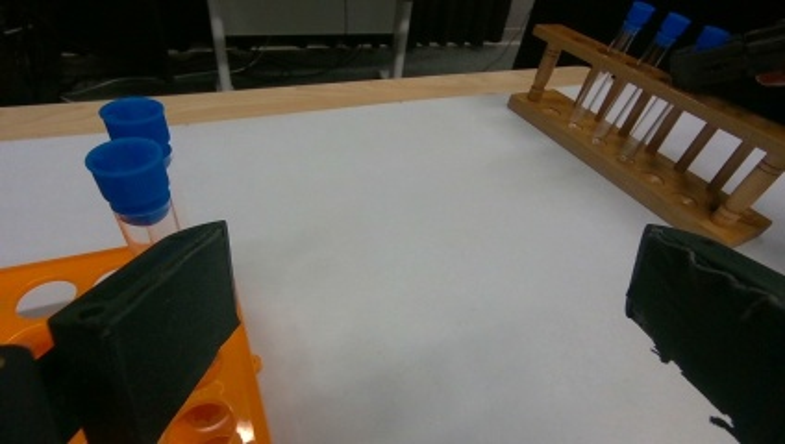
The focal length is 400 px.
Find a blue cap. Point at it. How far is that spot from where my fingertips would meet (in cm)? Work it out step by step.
Where the fingertips would meet: at (428, 229), depth ≈ 11.2 cm
Blue cap: at (123, 161), depth ≈ 10.2 cm
Ahead = object depth - fingertip depth = 10.2 - 11.2 = -1.0 cm
Right of the fingertips ≈ -7.9 cm
Down from the fingertips ≈ -1.8 cm
Straight-line distance = √(ahead² + right² + down²) = √((-1.0)² + (-7.9)² + (-1.8)²) = 8.2 cm
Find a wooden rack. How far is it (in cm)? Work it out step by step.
Position in the image: (687, 200)
Edges: (533, 86), (763, 192)
Apparent span = √((763 - 533)² + (192 - 86)²) = 253 px
True span ≈ 21.5 cm
Distance from the camera = focal length · true span / apparent span = 400 · 21.5 / 253 = 34.0 cm
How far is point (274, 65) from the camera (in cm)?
194.0
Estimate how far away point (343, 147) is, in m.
0.335
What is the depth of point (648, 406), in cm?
19.8
